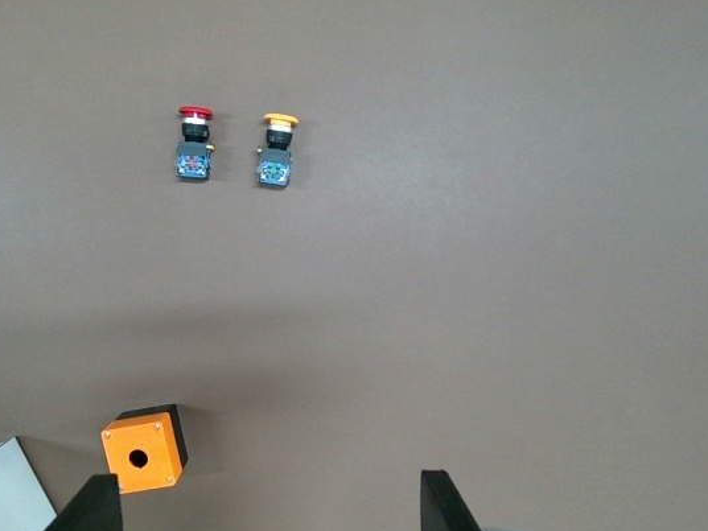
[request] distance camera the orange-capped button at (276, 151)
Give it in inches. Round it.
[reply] Estimated at 22 inches.
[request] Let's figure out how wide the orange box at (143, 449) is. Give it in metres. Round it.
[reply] 0.09 metres or so.
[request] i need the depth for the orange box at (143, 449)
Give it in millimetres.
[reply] About 575 millimetres.
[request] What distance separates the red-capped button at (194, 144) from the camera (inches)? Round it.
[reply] Looks like 22 inches.
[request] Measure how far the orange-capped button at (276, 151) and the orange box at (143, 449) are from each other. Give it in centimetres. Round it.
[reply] 37 centimetres or so.
